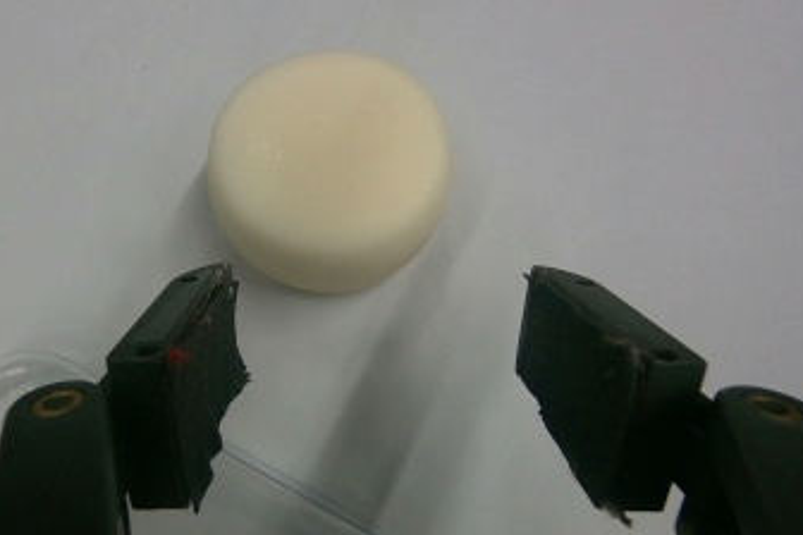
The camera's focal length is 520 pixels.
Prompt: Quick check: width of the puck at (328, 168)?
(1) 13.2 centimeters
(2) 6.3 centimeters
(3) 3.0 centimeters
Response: (2)

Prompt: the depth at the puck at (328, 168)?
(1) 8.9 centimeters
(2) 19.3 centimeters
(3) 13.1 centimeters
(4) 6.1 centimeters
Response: (3)

